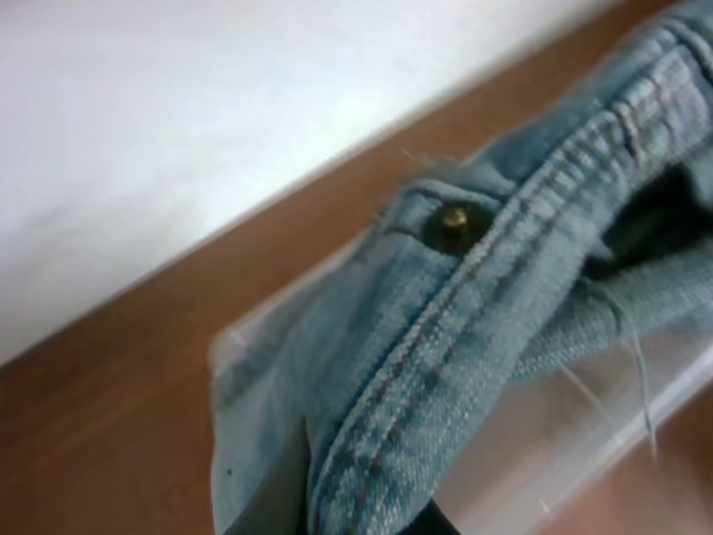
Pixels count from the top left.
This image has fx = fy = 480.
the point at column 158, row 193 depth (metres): 0.548
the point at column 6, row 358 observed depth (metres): 0.600
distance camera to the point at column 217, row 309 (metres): 0.608
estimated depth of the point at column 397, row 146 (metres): 0.697
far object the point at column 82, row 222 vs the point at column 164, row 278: point at column 164, row 278
